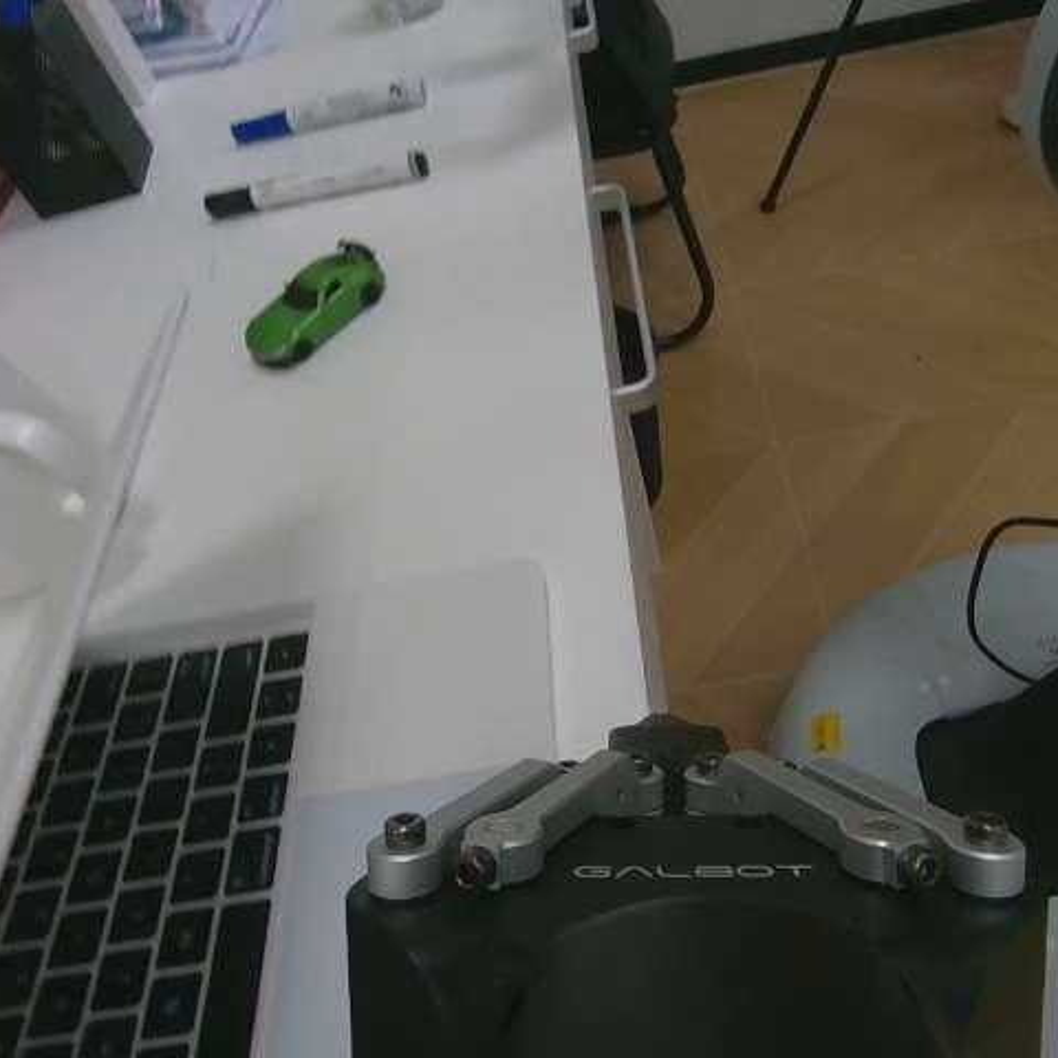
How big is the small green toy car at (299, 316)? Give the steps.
Actual span ≈ 8.2 cm
Edge pixels: (251, 356), (373, 258)
Span in the image = √((373 − 251)² + (356 − 258)²) = 156 px
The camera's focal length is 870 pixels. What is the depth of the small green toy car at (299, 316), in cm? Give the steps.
Distance = focal length × actual span / span in the image = 870 × 8.2 / 156 = 45.7 cm
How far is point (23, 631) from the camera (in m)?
0.369
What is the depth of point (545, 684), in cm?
31.1
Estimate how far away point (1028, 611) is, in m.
0.780
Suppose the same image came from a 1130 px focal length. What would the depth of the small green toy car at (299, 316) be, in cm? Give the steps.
Distance = focal length × actual span / span in the image = 1130 × 8.2 / 156 = 59.4 cm
